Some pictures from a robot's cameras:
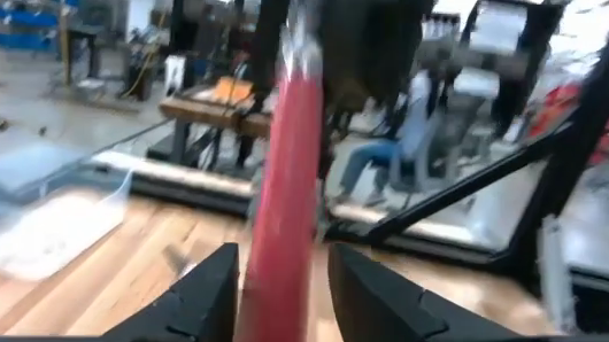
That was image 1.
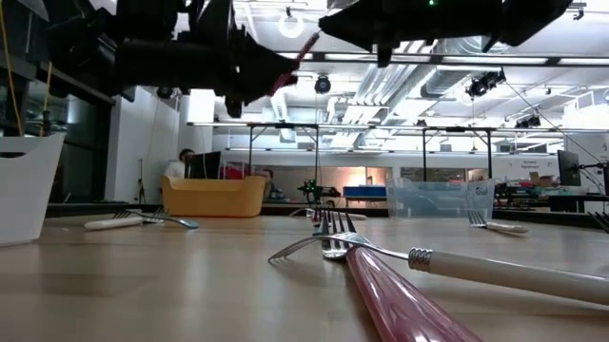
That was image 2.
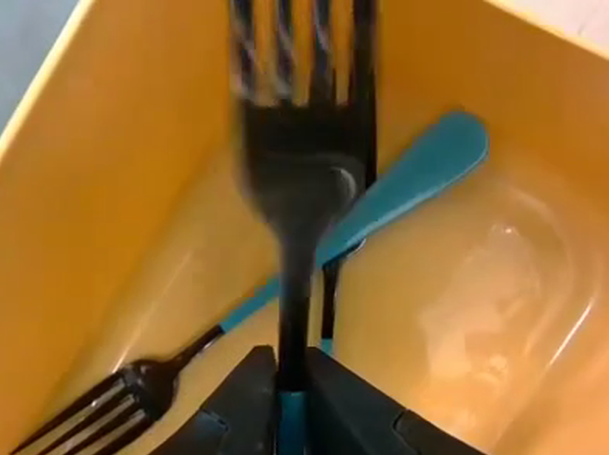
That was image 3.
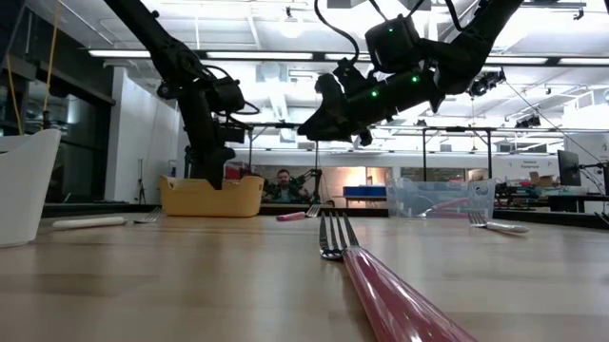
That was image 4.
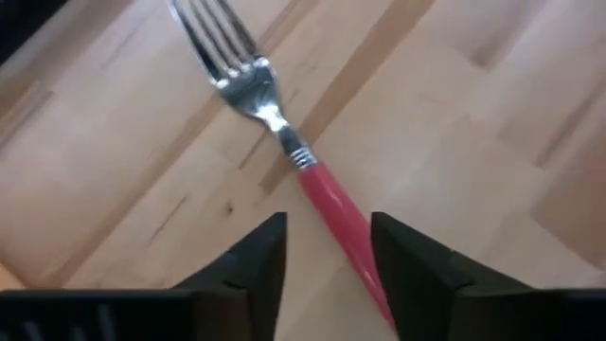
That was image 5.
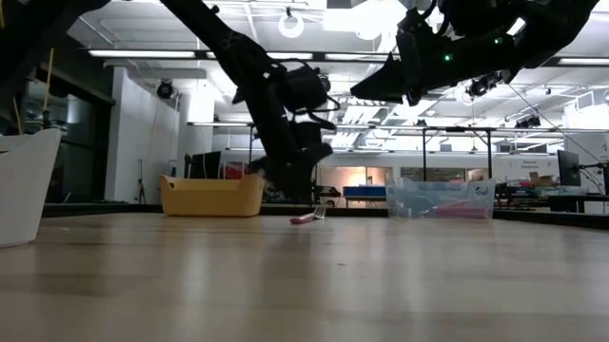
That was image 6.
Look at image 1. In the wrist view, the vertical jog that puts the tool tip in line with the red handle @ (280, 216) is 0.6 inches up.
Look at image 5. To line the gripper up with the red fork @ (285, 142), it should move 0.8 inches left and 0.8 inches up.
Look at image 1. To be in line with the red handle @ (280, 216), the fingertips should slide 0.1 inches left.
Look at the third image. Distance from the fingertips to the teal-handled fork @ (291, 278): 1.1 inches.
